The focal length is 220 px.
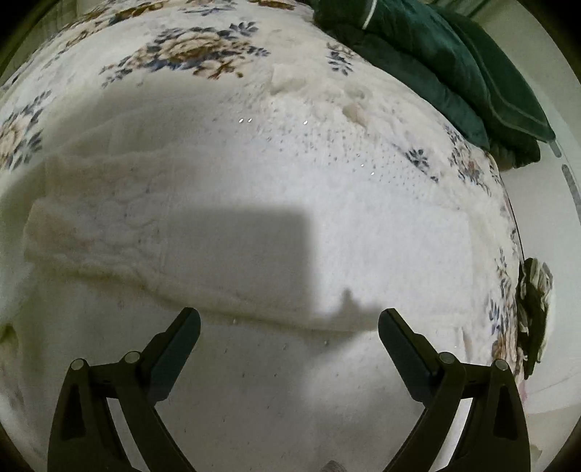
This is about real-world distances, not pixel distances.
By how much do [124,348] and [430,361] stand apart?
161mm

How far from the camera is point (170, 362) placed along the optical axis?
0.072 m

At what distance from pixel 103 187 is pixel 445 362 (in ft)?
0.737

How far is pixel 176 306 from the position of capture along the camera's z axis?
0.401 ft

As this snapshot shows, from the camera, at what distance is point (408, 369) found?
73 millimetres

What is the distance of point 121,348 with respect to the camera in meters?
0.101

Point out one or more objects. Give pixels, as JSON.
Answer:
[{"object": "white knit garment", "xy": [291, 204]}]

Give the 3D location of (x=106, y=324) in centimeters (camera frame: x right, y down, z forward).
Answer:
(-11.8, 4.9, 10.2)

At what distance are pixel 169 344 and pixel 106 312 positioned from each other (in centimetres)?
7.7

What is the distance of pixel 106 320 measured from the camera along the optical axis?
103 millimetres

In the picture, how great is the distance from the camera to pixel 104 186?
4.83 inches

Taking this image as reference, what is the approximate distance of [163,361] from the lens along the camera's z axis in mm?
67

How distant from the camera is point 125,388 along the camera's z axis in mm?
45

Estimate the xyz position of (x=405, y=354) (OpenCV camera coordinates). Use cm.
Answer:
(4.8, 4.5, 7.8)
